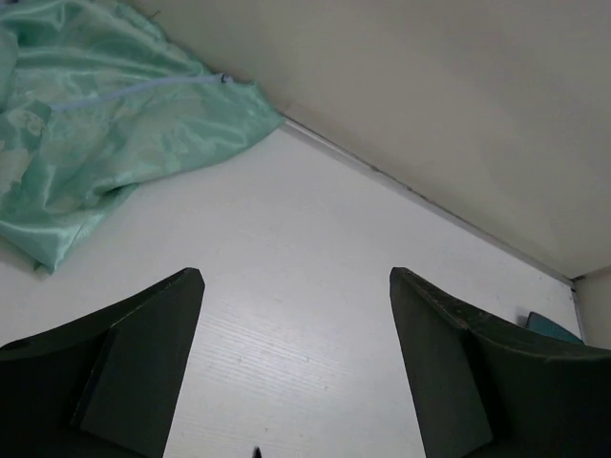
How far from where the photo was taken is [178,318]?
0.405 ft

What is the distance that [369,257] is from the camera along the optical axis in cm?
56.9

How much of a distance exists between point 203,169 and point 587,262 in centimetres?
85.3

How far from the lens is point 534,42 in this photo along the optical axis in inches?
18.22

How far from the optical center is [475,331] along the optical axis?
0.08m

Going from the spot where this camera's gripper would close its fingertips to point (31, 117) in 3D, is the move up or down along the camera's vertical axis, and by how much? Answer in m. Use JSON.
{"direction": "up", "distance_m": 0.128}

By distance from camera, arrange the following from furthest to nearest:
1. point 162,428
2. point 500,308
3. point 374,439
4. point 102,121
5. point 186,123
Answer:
point 500,308
point 186,123
point 374,439
point 102,121
point 162,428

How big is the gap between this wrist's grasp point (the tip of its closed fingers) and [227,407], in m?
0.30

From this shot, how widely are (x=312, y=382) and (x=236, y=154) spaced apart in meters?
0.32

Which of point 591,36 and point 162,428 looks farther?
point 591,36

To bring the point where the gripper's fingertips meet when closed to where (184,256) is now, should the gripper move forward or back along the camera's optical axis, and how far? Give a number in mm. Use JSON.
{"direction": "forward", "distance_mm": 281}

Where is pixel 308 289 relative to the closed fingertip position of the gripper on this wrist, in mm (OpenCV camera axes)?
(7, 57, 345)

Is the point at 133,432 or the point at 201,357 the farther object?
the point at 201,357

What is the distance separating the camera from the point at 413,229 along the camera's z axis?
644 mm

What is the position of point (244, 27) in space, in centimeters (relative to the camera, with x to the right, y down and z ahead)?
(-8.7, -28.3, 50.6)

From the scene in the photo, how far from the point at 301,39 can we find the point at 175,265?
34.4 centimetres

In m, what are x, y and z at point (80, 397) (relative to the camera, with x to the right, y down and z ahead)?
(-0.044, 0.031, 0.071)

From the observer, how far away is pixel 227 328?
0.42 meters

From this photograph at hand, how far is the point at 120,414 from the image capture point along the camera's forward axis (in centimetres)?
8.6

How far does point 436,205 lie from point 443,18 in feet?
1.16

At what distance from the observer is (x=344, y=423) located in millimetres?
444

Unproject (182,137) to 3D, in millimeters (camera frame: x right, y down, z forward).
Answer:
(-160, -124, 476)

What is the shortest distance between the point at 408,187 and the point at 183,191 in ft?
1.40

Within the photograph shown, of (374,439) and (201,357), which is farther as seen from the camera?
(374,439)

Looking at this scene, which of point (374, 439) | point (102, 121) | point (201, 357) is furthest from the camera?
point (374, 439)

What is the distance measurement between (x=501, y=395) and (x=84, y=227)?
0.40 meters

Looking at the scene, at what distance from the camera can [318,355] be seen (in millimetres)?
464
